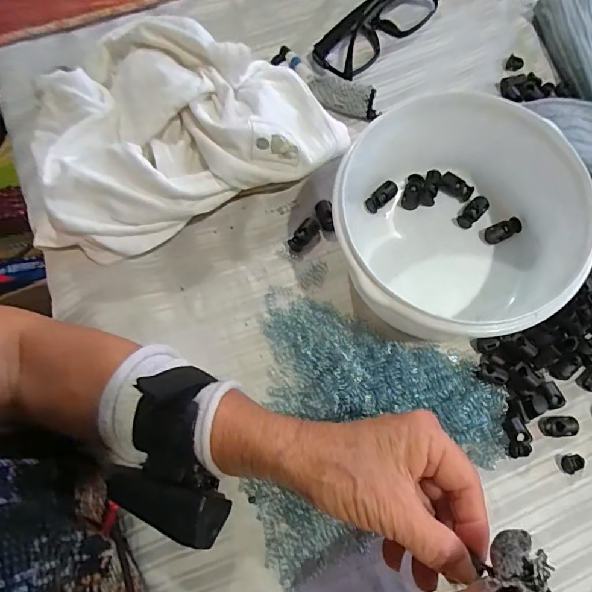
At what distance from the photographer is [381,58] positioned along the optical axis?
41.2 cm

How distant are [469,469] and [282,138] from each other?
0.253m

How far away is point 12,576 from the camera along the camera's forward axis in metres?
0.237

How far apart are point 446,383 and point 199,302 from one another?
18.9 cm

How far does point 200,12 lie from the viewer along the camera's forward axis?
1.433 ft

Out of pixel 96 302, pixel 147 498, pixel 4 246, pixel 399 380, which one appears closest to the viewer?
pixel 147 498

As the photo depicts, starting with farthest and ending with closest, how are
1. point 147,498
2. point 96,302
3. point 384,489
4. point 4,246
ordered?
point 4,246 > point 96,302 > point 147,498 > point 384,489

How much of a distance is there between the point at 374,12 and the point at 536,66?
152mm

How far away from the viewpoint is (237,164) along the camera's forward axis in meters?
0.326

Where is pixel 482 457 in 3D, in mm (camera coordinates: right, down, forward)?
(129, 111, 282)

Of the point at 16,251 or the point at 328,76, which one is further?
the point at 16,251

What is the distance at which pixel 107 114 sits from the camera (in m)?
0.344

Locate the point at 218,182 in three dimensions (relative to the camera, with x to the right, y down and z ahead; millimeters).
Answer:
(-53, -78, 328)

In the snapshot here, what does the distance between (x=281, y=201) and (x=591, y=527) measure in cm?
32.8

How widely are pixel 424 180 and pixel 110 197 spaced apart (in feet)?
0.753

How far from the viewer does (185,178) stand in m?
0.328

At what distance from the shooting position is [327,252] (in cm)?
34.8

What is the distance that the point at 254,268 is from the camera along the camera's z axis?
34.6 centimetres

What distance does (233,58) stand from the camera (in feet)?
1.145

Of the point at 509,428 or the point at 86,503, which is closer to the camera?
the point at 509,428

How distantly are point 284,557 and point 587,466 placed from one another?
21.8 cm

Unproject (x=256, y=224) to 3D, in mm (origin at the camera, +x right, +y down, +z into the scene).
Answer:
(-29, -54, 361)

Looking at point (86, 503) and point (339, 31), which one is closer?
point (86, 503)
